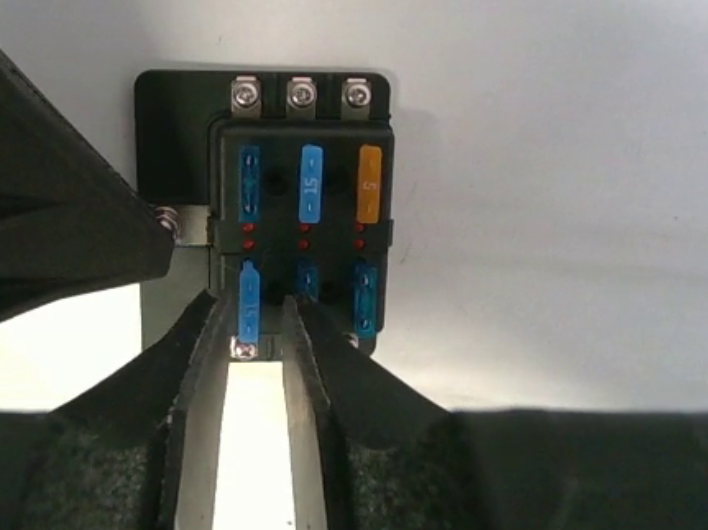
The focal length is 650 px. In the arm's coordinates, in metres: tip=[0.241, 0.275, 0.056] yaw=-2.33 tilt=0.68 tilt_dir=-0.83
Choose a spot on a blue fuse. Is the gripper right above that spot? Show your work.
Blue fuse: at (312, 161)
Spot straight below the gripper: (241, 271)
Error right in the image ≈ 0.019 m
Error up in the image ≈ 0.031 m
Image right, in the arm's axes = (cos(yaw), sin(yaw)) = (cos(-2.33), sin(-2.33)) = (-0.688, -0.725)
Image up, in the arm's axes = (-sin(yaw), cos(yaw)) = (0.725, -0.688)
Move = error right · image right + error up · image up = 0.019 · (-0.688, -0.725) + 0.031 · (0.725, -0.688) = (0.009, -0.035) m
Target = tip + move = (0.241, 0.275) + (0.009, -0.035) = (0.250, 0.240) m
Distance to move = √(0.009² + (-0.035)²) = 0.036 m
Lined up (within 0.02 m)? 0.036 ≥ 0.02, so no
